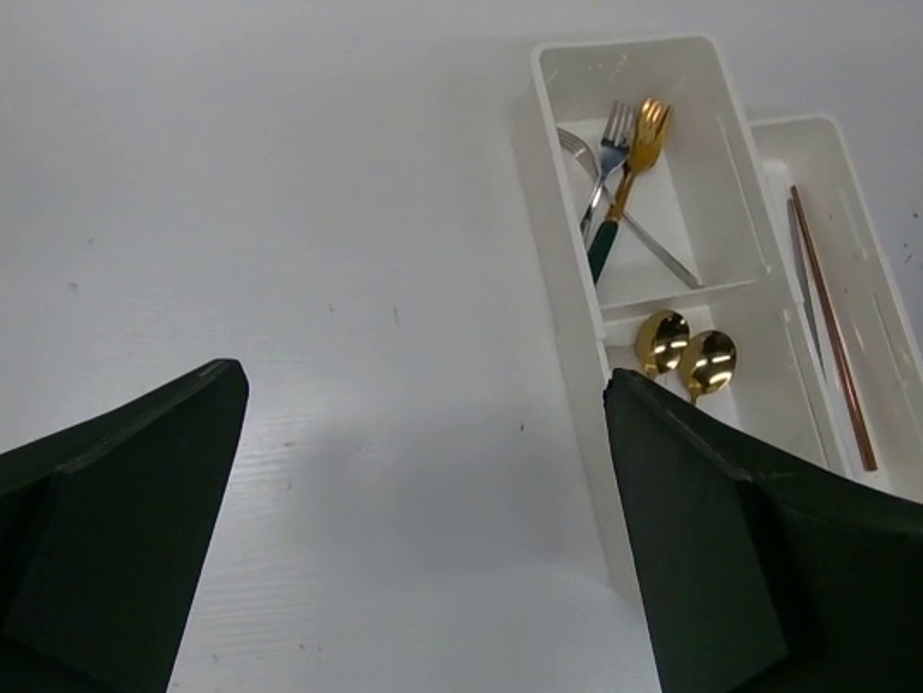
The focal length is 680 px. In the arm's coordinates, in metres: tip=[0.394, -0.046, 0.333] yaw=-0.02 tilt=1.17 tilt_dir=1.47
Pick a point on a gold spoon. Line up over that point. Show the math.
Gold spoon: at (707, 367)
Spot straight below the gripper: (358, 456)
Error right in the picture ≈ 0.235 m
Error up in the picture ≈ 0.061 m
Picture right, in the arm's axes = (cos(yaw), sin(yaw)) = (cos(-0.02), sin(-0.02)) = (1.000, -0.020)
Picture up, in the arm's axes = (-sin(yaw), cos(yaw)) = (0.020, 1.000)
Move = error right * picture right + error up * picture up = 0.235 * (1.000, -0.020) + 0.061 * (0.020, 1.000) = (0.236, 0.056) m
Target = tip + move = (0.394, -0.046) + (0.236, 0.056) = (0.630, 0.010) m
Distance to move = sqrt(0.236^2 + 0.056^2) = 0.243 m
Lined up to begin with (within 0.02 m)? 0.243 >= 0.02, so no
